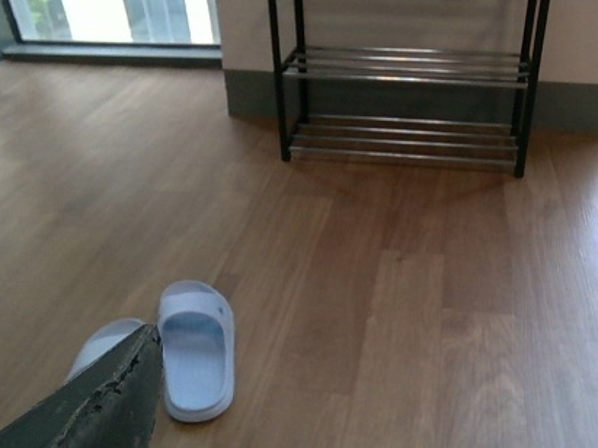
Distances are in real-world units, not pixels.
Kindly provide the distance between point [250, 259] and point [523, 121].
64.3 centimetres
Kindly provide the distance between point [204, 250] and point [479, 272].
46.3 centimetres
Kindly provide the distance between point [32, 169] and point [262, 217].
54.1 centimetres
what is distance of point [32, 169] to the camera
128.0 centimetres
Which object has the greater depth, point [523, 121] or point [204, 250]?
Point [523, 121]
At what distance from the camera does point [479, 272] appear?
92.2 centimetres
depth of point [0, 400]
78.3 centimetres
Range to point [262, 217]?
109.1 centimetres
